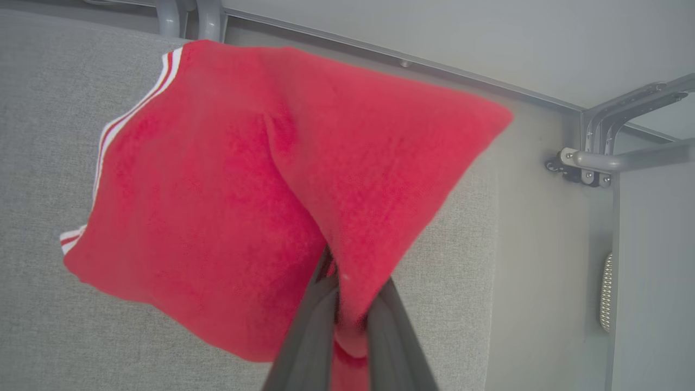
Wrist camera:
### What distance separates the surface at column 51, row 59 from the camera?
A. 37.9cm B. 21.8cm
B

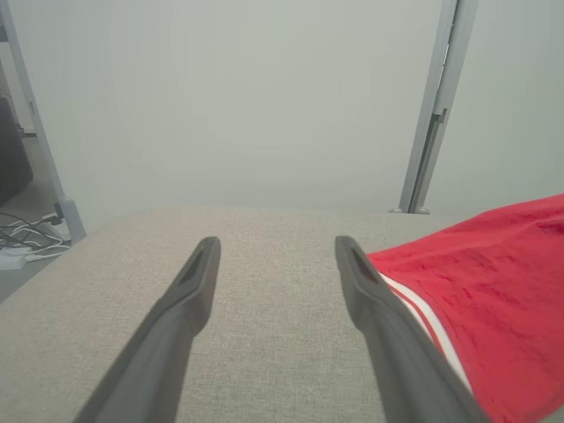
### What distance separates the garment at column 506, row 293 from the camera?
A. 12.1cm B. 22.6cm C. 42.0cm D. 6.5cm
B

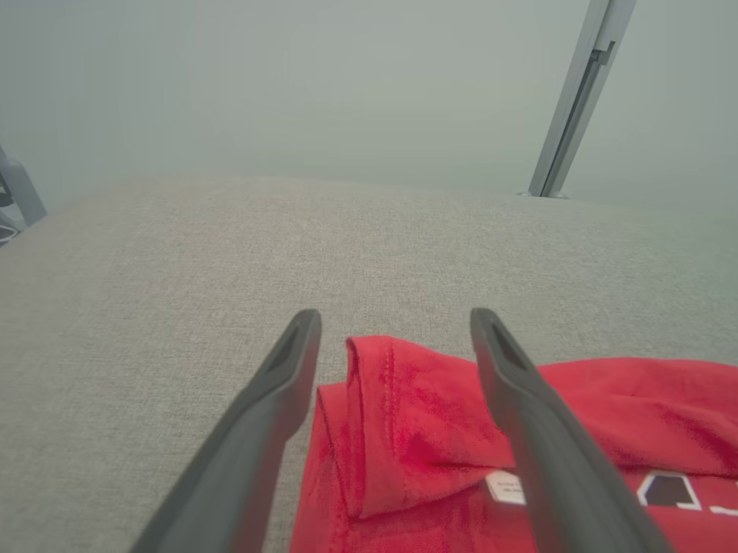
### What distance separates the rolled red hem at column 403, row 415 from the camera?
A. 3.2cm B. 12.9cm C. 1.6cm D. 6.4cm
B

